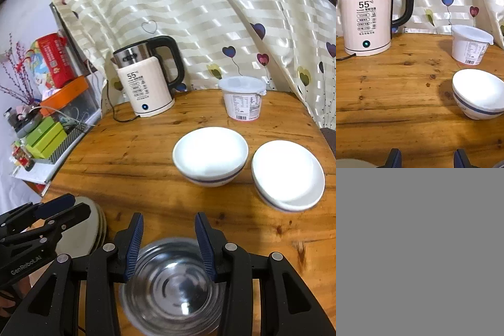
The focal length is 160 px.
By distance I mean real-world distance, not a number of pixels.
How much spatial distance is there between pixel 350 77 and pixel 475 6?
21.44 inches

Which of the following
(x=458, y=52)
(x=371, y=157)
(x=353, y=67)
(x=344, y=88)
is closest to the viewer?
(x=371, y=157)

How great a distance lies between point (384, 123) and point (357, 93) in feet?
0.313

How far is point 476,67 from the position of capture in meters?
0.437

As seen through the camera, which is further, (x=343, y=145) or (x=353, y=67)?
(x=353, y=67)

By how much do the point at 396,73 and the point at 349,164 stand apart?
24.2cm

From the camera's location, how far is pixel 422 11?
55.2 cm

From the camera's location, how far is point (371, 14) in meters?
0.371

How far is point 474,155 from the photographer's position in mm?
224

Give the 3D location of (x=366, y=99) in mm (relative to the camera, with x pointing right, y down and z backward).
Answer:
(-102, 28, -298)

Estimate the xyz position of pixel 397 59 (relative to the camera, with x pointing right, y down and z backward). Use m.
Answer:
(-0.059, -0.066, -0.426)

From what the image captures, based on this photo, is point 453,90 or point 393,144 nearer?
point 393,144

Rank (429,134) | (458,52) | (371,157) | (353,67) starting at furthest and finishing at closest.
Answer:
(458,52) > (353,67) > (429,134) > (371,157)

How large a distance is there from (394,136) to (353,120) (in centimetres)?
7.8

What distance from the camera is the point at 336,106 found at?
0.278m

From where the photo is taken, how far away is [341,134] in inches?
9.10

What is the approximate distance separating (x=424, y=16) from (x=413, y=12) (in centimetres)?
5.1

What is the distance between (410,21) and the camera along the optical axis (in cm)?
56.1

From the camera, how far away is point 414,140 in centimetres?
23.8

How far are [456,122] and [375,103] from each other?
15.1cm

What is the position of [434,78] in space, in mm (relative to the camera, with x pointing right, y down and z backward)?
(33, -13, -372)

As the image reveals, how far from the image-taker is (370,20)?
38.1cm

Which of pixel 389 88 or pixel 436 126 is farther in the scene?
pixel 389 88
